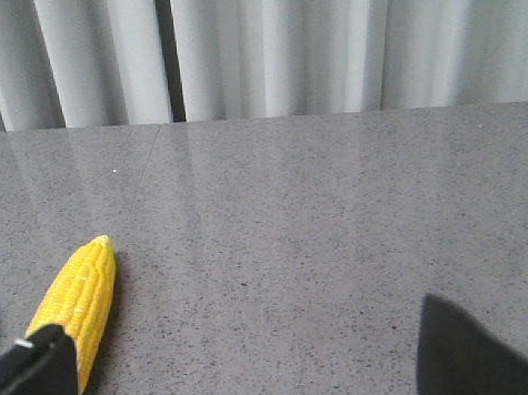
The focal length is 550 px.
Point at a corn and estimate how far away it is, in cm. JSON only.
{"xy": [77, 302], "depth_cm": 39.2}
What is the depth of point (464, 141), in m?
0.669
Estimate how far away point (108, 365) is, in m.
0.401
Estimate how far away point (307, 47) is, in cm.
74.2
